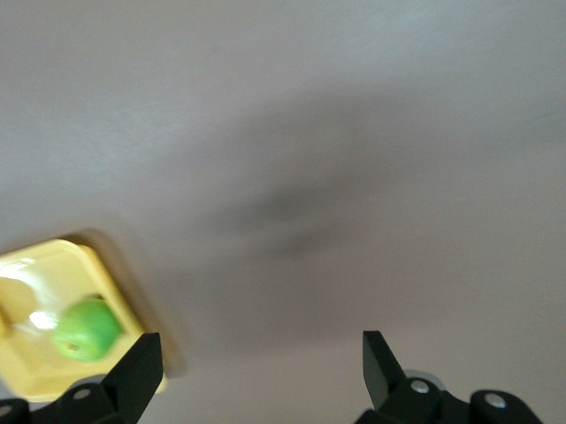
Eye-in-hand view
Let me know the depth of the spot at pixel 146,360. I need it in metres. 0.132m
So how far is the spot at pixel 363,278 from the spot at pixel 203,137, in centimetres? 22.9cm
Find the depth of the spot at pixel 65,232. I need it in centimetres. 45.3cm
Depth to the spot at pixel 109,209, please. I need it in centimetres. 42.1cm
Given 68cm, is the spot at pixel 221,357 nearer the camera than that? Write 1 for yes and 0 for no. 1
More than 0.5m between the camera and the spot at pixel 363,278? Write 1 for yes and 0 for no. 0
